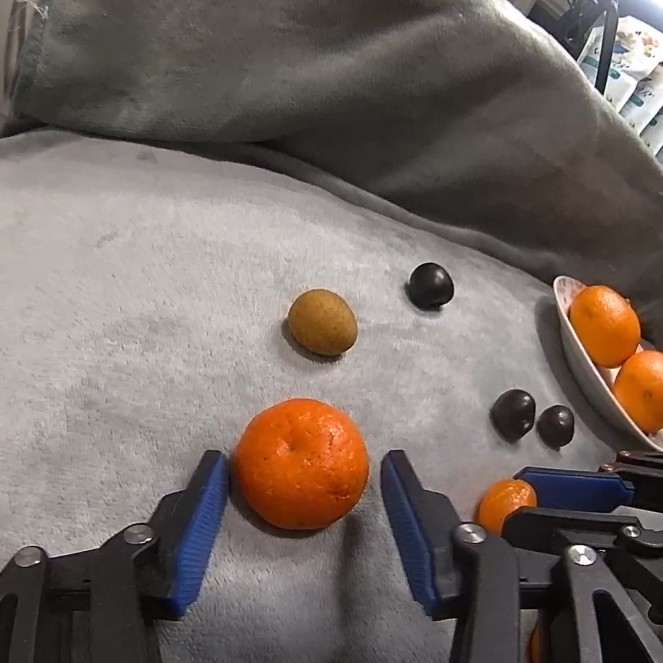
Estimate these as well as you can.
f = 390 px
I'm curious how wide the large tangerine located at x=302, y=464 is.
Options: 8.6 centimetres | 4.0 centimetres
4.0 centimetres
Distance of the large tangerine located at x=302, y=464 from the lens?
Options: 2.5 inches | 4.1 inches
4.1 inches
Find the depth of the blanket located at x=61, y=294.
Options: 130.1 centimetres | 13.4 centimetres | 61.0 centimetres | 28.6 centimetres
13.4 centimetres
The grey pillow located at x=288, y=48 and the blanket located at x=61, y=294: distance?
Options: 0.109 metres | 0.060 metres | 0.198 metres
0.198 metres
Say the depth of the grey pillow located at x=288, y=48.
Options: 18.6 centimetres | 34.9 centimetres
18.6 centimetres
